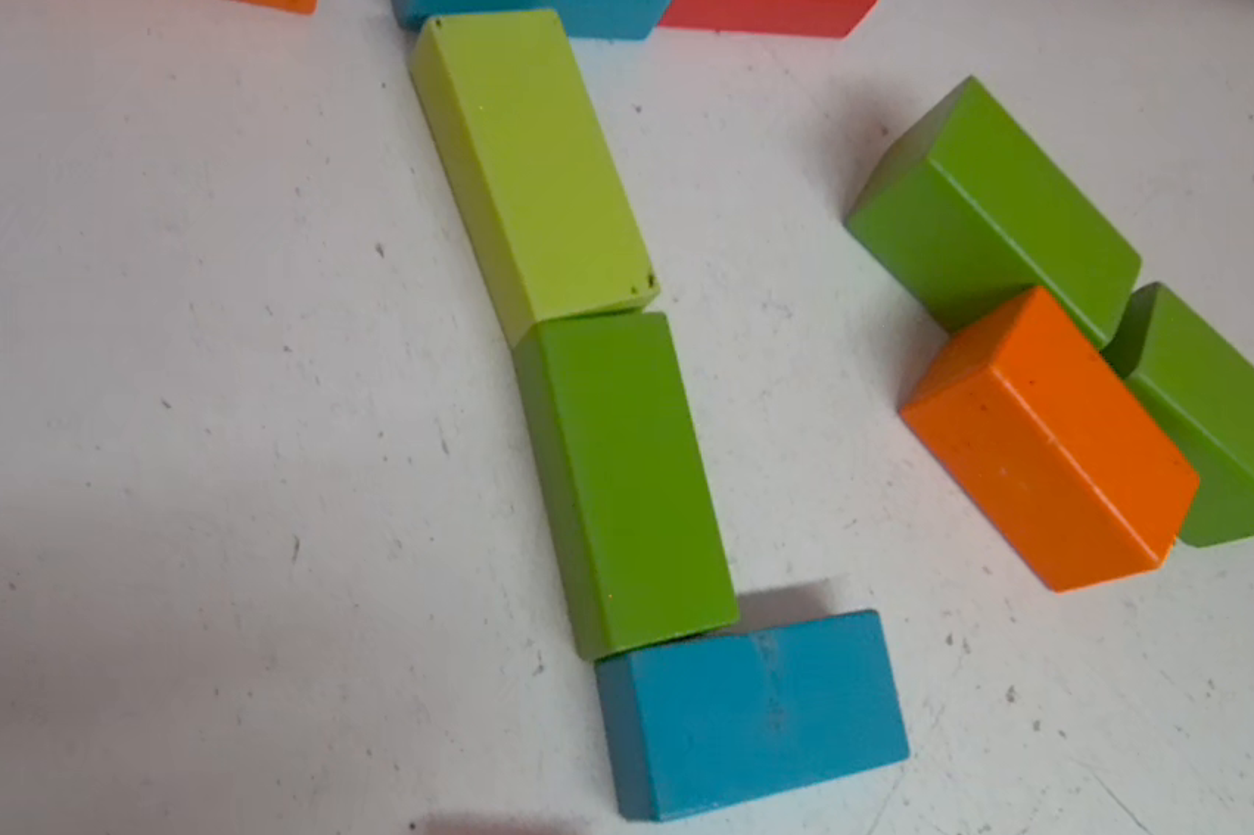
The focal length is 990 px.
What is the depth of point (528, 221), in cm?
19.0
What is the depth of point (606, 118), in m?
0.22
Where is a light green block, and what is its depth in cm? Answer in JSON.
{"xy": [492, 65], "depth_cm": 19.3}
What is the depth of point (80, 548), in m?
0.16
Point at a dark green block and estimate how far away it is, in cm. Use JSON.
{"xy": [973, 218], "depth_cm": 22.0}
